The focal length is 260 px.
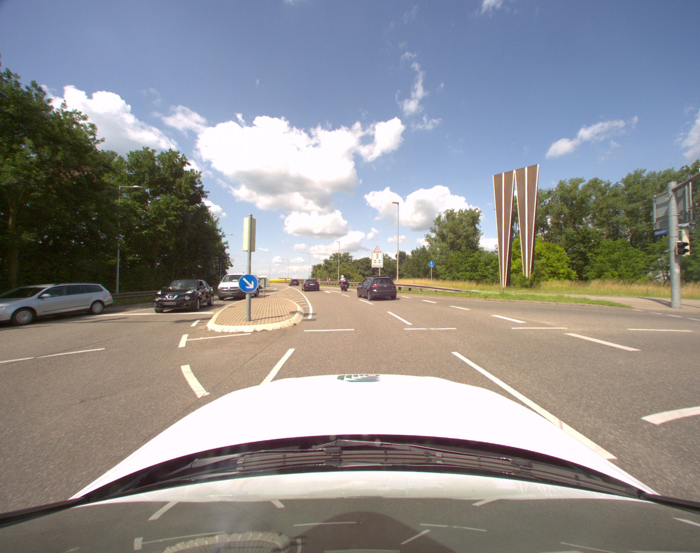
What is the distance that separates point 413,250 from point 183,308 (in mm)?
64579

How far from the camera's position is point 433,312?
10574 millimetres

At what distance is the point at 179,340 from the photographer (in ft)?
21.2

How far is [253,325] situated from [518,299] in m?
12.9

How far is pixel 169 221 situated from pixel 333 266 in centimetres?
4977

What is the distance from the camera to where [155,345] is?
6.02 m

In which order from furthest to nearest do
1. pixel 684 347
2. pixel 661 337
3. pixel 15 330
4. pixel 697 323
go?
pixel 15 330 > pixel 697 323 > pixel 661 337 > pixel 684 347

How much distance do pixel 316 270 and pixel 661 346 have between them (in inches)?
2656

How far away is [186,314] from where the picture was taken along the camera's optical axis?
1152cm

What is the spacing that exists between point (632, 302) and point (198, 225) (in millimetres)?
33280

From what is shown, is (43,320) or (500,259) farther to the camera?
(500,259)

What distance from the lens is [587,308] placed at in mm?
10964

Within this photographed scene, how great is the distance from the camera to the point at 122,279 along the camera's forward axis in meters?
22.0

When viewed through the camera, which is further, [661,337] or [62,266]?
[62,266]

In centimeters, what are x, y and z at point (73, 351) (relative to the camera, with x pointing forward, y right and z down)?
(559, -602, 161)

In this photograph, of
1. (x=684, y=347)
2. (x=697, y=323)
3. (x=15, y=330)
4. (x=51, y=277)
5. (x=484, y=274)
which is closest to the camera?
(x=684, y=347)

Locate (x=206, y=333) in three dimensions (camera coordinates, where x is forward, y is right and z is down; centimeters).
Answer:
(725, -412, 161)

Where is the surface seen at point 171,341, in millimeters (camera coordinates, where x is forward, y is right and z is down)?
(6358, -4456, 1596)

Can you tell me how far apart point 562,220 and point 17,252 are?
307 feet

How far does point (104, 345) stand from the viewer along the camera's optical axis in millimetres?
6075

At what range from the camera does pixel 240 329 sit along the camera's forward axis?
25.8 feet

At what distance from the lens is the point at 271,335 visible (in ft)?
22.5

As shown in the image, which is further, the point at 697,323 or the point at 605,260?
the point at 605,260
